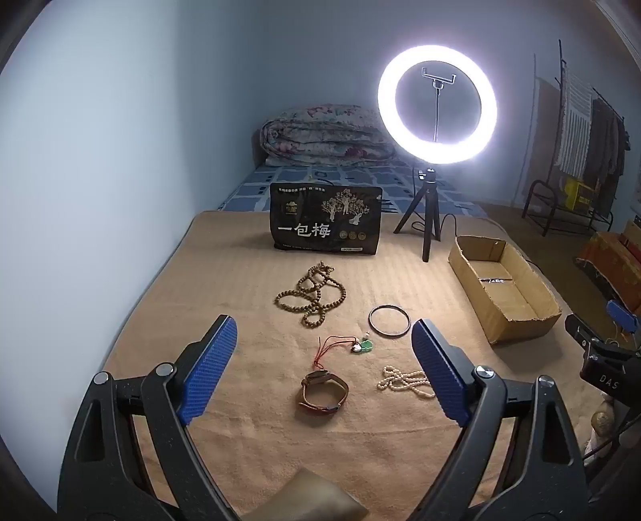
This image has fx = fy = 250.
How do the folded quilt @ (324, 136) and the black printed bag @ (325, 218) compare, which is closer to the camera?
1. the black printed bag
2. the folded quilt
1. the black printed bag
How do the tripod @ (430, 200) and the tan blanket @ (240, 421) compare, which is closer to the camera?
1. the tripod
2. the tan blanket
2. the tan blanket
How do the spot at pixel (273, 399) and the spot at pixel (203, 323) compare, which is closer to the camera?
1. the spot at pixel (273, 399)
2. the spot at pixel (203, 323)
1. the spot at pixel (273, 399)
How do the spot at pixel (189, 69) and the spot at pixel (465, 338) compare, which is closer to the camera?
1. the spot at pixel (189, 69)
2. the spot at pixel (465, 338)
2. the spot at pixel (465, 338)
How do the spot at pixel (450, 118) and the spot at pixel (240, 378) compare, which is closer to the camera?
1. the spot at pixel (450, 118)
2. the spot at pixel (240, 378)
2. the spot at pixel (240, 378)
